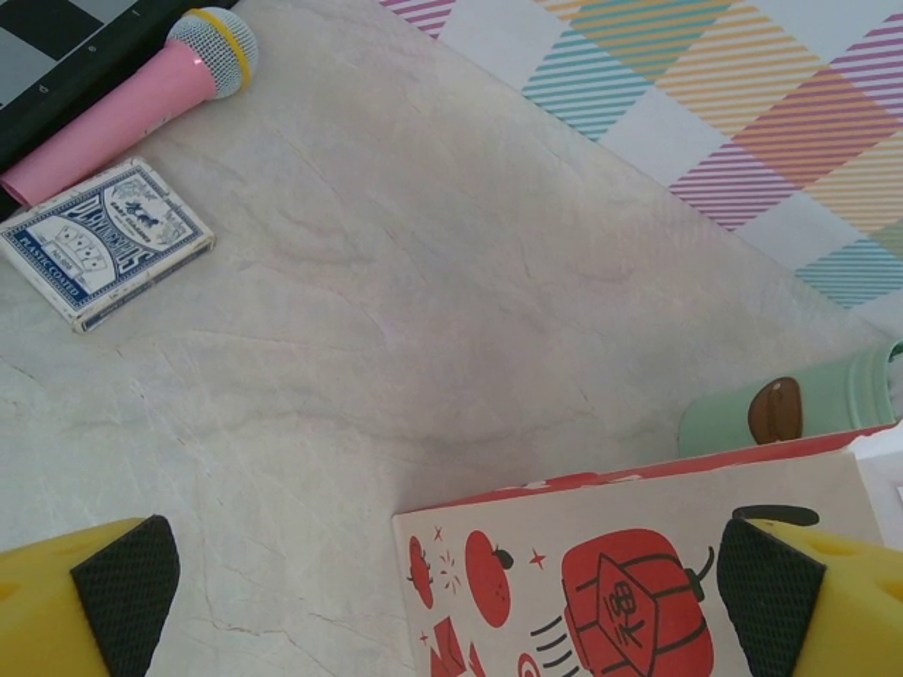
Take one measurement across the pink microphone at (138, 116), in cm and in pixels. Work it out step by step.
Physical span: about 16.7 cm
Edge pixels: (40, 202), (245, 24)
Span in the image = sqrt((245 - 40)^2 + (202 - 24)^2) = 271 px
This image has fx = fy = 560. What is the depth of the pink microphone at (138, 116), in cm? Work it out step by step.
Depth = focal length * physical span / span in the image = 560 * 16.7 / 271 = 34.5 cm
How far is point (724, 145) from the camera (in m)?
0.49
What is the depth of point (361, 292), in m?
0.38
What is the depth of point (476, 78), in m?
0.49
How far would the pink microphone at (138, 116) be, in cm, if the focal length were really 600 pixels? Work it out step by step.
Depth = focal length * physical span / span in the image = 600 * 16.7 / 271 = 37.0 cm
